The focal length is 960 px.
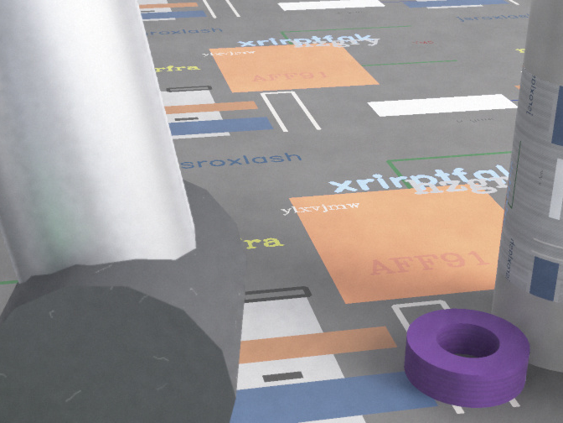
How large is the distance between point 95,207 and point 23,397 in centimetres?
6.1

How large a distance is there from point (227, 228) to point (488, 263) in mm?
311

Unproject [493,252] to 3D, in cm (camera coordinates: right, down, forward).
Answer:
(13.5, 2.6, 62.0)

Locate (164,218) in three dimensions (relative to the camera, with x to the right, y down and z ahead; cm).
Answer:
(-3.4, 0.2, 28.2)

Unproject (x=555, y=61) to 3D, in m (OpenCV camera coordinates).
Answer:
(0.125, -0.069, 0.446)

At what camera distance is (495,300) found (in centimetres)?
52.6

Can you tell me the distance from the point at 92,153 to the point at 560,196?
0.274 m

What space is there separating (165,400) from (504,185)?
19.13 inches

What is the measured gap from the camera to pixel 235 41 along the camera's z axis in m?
1.060

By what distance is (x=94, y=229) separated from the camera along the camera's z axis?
0.271 metres

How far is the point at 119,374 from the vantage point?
276 millimetres

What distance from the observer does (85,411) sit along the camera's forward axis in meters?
0.282

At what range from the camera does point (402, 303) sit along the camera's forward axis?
0.561m

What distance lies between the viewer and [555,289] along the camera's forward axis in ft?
1.588

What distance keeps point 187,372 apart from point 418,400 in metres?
0.228

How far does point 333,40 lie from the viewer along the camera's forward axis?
1.067m

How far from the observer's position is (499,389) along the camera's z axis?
1.544 feet

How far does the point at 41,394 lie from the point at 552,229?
0.284m
